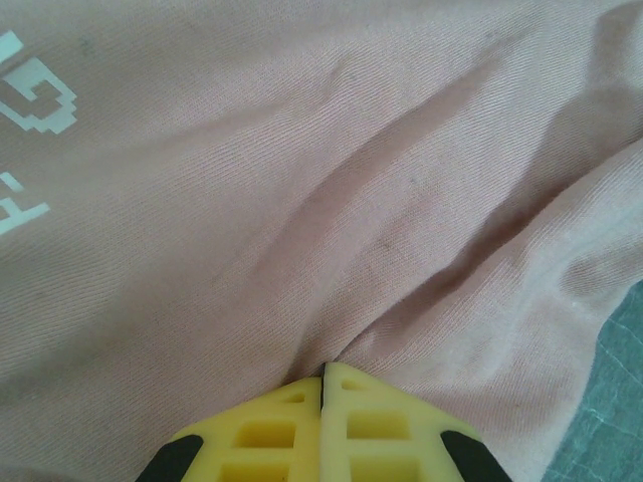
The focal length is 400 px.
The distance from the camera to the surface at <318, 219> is 3.8 inches.
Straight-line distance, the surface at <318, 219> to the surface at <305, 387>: 1.5 inches.
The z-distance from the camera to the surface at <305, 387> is 3.3 inches.
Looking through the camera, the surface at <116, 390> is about 3.5 inches away.
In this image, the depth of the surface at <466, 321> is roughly 4.0 inches.
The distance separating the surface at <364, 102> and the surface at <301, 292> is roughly 2.0 inches.
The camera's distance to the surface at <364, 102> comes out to 4.0 inches.
